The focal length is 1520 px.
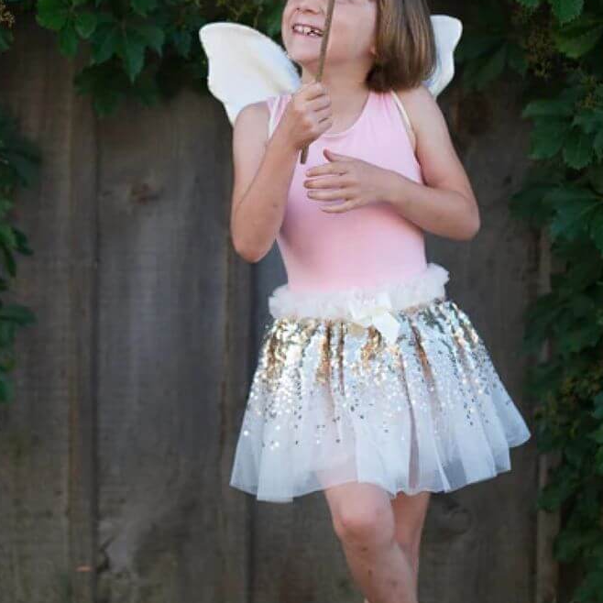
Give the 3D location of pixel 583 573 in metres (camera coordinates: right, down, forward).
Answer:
(0.61, 0.58, 3.29)

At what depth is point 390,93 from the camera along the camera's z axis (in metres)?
2.67

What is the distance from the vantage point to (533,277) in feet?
10.7

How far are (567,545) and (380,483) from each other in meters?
0.84

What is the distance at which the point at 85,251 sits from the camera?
3289mm

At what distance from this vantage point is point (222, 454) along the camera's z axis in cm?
335

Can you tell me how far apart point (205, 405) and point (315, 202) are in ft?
2.88

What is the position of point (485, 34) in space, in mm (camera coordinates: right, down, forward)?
(374, -544, 3068)

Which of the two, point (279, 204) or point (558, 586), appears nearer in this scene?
point (279, 204)

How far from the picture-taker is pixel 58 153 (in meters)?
3.27

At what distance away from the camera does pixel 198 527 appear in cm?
338

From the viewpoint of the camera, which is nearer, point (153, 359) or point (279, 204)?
point (279, 204)

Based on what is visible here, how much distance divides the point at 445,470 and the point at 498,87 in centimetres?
95

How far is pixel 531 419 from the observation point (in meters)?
3.29

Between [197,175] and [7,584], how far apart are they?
3.29 feet

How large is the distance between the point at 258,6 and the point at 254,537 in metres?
1.17

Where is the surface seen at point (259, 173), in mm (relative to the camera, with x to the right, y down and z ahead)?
(-68, -208, 2466)

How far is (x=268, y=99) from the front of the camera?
2709 millimetres

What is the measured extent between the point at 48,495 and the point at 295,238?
1.07 meters

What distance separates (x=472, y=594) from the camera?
3.35m

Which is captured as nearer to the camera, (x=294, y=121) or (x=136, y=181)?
(x=294, y=121)
